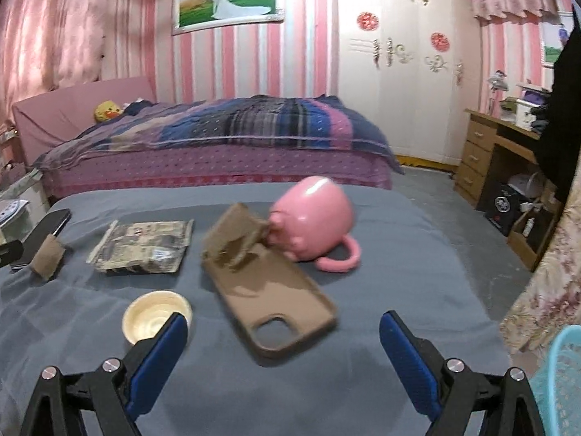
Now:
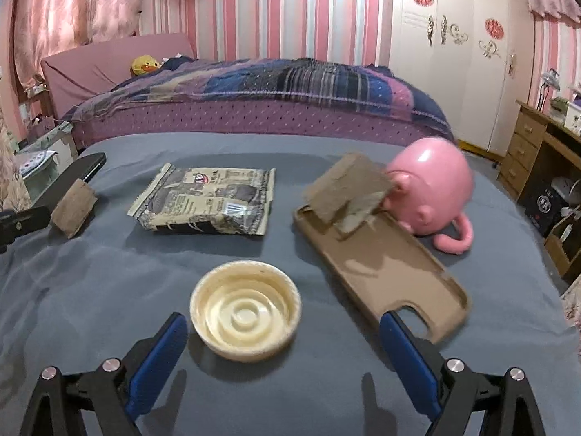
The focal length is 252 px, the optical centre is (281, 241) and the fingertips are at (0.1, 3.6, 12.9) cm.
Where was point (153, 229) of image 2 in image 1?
[104, 272]
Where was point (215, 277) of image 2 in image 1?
[140, 303]
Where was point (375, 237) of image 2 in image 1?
[263, 266]
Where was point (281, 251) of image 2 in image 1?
[190, 283]
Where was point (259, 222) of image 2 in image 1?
[175, 263]
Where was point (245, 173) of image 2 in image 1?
[170, 225]
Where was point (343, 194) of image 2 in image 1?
[224, 237]
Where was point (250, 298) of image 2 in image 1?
[162, 316]
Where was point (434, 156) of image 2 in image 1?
[311, 194]
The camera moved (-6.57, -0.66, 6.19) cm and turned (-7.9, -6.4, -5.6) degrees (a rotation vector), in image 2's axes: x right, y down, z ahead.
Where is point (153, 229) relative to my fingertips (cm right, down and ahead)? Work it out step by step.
Same point in image 1: (104, 272)
Lens distortion: too large to triangulate
Depth ≈ 18.5 cm
Right of the camera ≈ -10.4 cm
Down from the camera ≈ -1.0 cm
From the fingertips = (right, down, depth) - fingertips = (-10.4, -1.0, 18.5) - (0.1, 3.6, 12.9) = (-10.5, -4.6, 5.6) cm
Between the fingers? no
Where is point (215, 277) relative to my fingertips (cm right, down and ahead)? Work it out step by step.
Same point in image 1: (140, 303)
Lens distortion: too large to triangulate
Depth ≈ 14.7 cm
Right of the camera ≈ -4.0 cm
Down from the camera ≈ 2.2 cm
From the fingertips = (right, down, depth) - fingertips = (-4.0, 2.2, 14.7) - (0.1, 3.6, 12.9) = (-4.1, -1.4, 1.8) cm
Between the fingers? no
